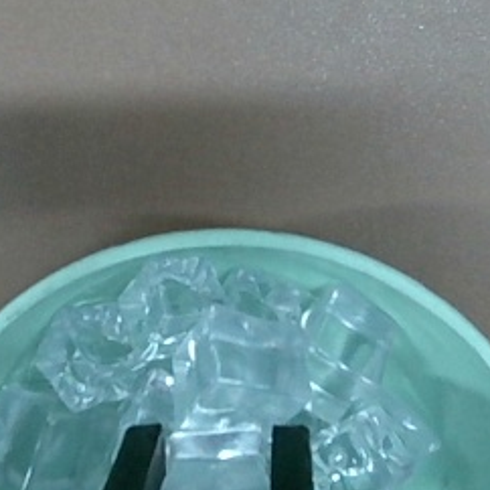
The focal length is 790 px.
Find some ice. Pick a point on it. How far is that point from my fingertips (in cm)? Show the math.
Where the fingertips would meet: pixel (216, 470), depth ~ 16.4 cm
Ice: pixel (237, 363), depth ~ 18.4 cm
Ahead = object depth - fingertip depth = 18.4 - 16.4 = 2.0 cm
Right of the fingertips ~ 0.4 cm
Down from the fingertips ~ -1.8 cm
Total distance = sqrt(ahead**2 + right**2 + down**2) = sqrt(2.0**2 + 0.4**2 + (-1.8)**2) = 2.7 cm
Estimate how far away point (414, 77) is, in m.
0.196
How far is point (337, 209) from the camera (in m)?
0.201
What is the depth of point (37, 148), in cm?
20.1
